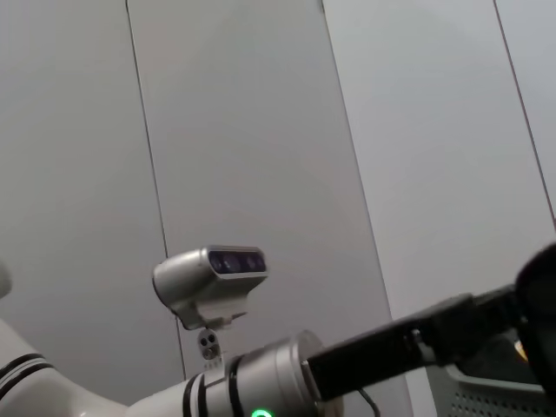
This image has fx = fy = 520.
Distance, the spot at (280, 303) to the spot at (312, 303), in centimetres? Format: JSON
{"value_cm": 6.5}
Tell me how far into the scene the box seen at (486, 392) sits, measured from the camera. Answer in centimetres. Format: JSON
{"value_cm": 41.2}
Which is nearer to us in this shot, the spot at (314, 253) or the spot at (128, 136)? Format: JSON
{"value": "spot at (128, 136)"}
What distance is the grey panelled wall seen at (261, 130) from the camera at, in centimetres? Format: JSON
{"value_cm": 94.5}
What's the spatial distance between the spot at (128, 136) and the grey panelled wall seen at (261, 130), in centimetres? Format: JSON
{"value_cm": 23.9}
the depth at the spot at (181, 182), in centimetres? Format: JSON
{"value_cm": 85.1}
